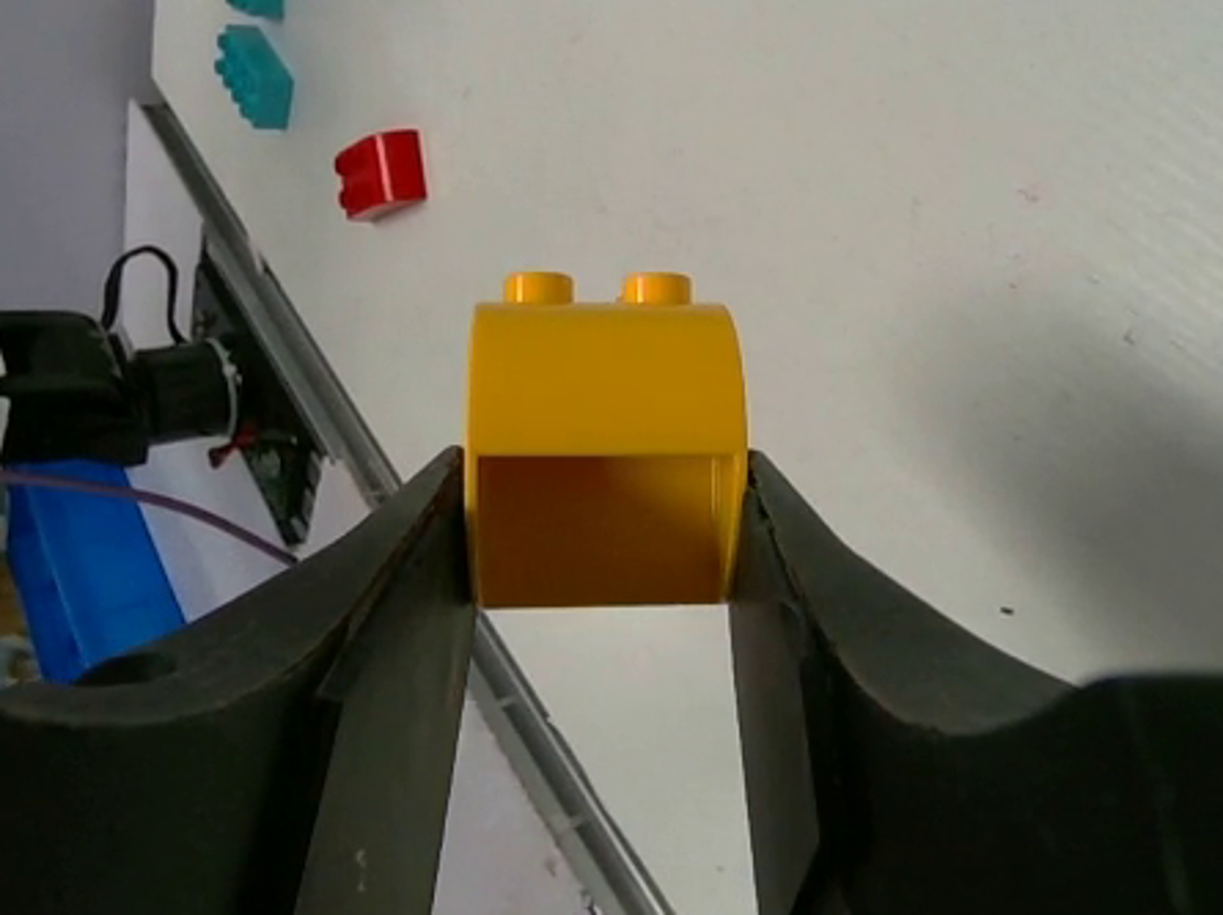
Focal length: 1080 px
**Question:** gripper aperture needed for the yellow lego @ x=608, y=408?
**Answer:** 3.2 cm

